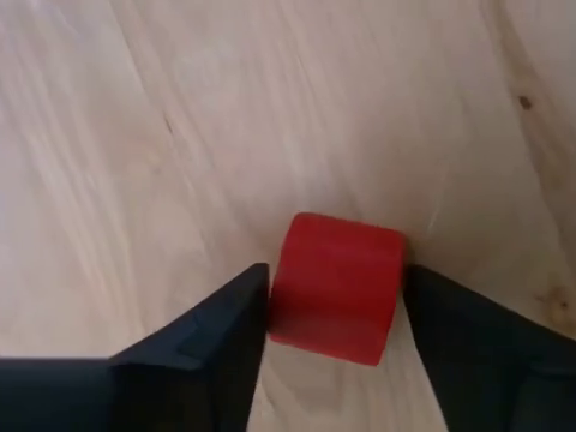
The vector from the surface at (475, 275) to the red block at (335, 288) has a length of 42 mm.
The red block at (335, 288) lies at roughly 91 mm from the camera.
Depth-wise, the surface at (132, 211) exceeds the surface at (447, 310) by 45 mm.
